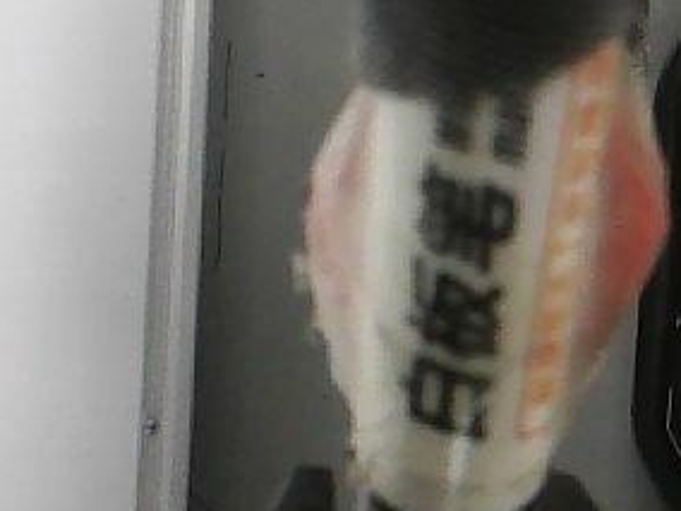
> Which lies at a shorter distance from the camera: the spot at (622,161) or the spot at (85,382)?
Options: the spot at (85,382) | the spot at (622,161)
the spot at (622,161)
> Distance of the spot at (89,97) from the lens?
Options: 34 centimetres | 20 centimetres
34 centimetres
> Looking at this photo, what's the depth of the spot at (593,140)?
Options: 8 centimetres | 4 centimetres
8 centimetres
> Which one is farther, camera-wise: the spot at (468,377) or the spot at (106,308)?
Options: the spot at (468,377) | the spot at (106,308)
the spot at (106,308)
> How far away does the spot at (595,1) sit from the point where this was shot?
Options: 5 centimetres | 7 centimetres | 3 centimetres | 10 centimetres
7 centimetres
